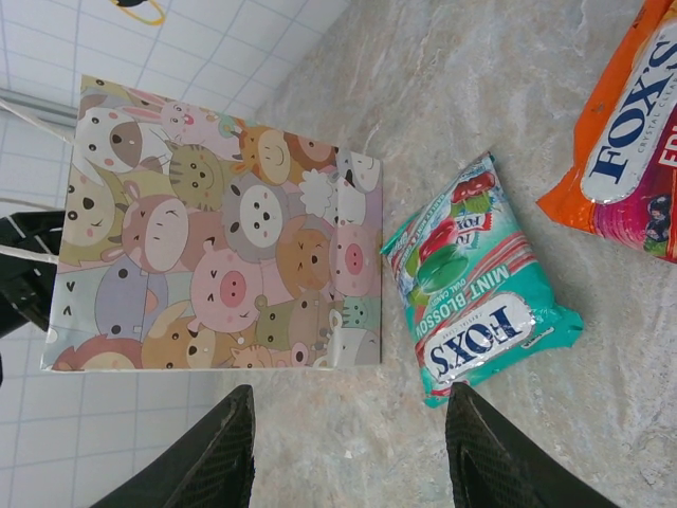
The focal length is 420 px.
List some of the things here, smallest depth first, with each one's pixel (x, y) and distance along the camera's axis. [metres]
- orange candy bag: [621, 184], 0.223 m
- teal candy bag: [475, 294], 0.280 m
- cartoon animal box: [194, 237], 0.294 m

